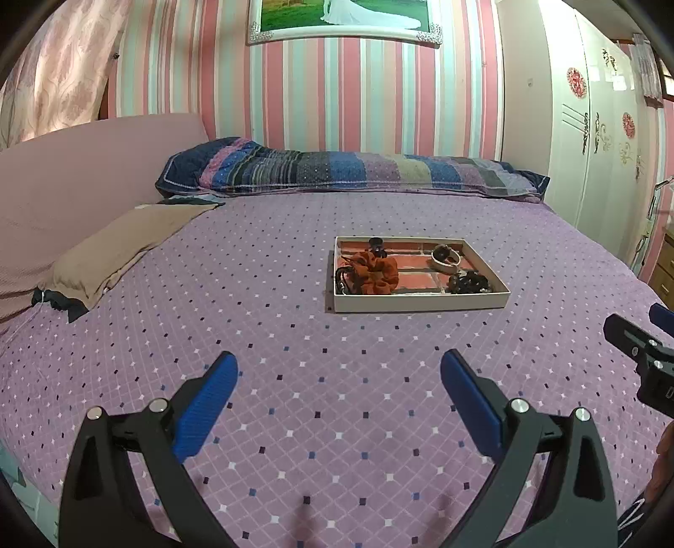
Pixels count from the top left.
Estimate how far from the lens the spot at (383, 377) is. No need to be exact. Answer: Depth: 308 millimetres.
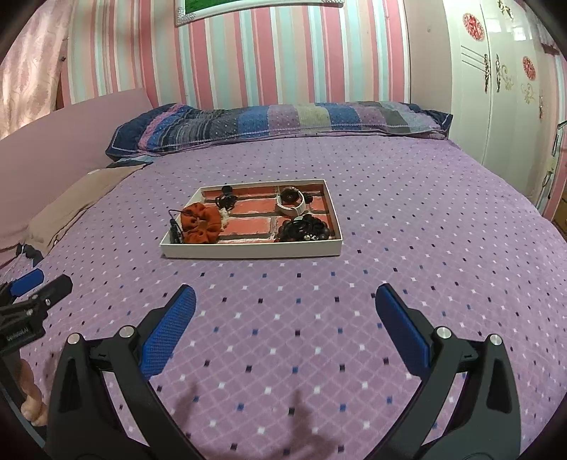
Estimate how far from the lens the spot at (302, 247) is. No need to be exact. Answer: Depth: 352 millimetres.
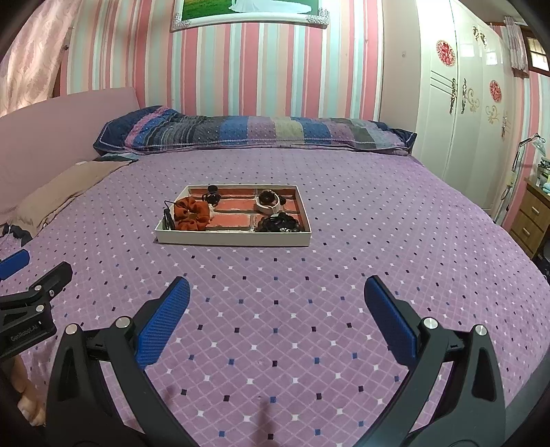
Estimate how far from the lens the spot at (335, 182) is. No need to be exact. Answer: Depth: 740 millimetres.
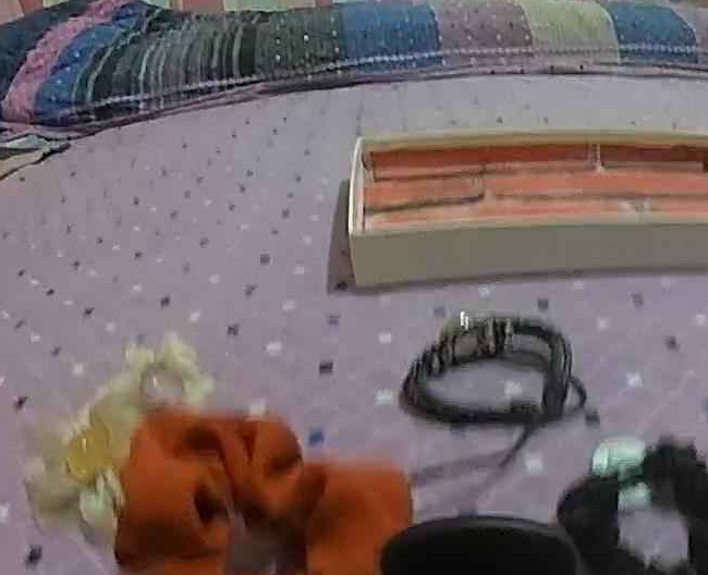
Estimate how far from the lens the spot at (138, 314) is. No need to be exact. Answer: Depth: 391 millimetres.
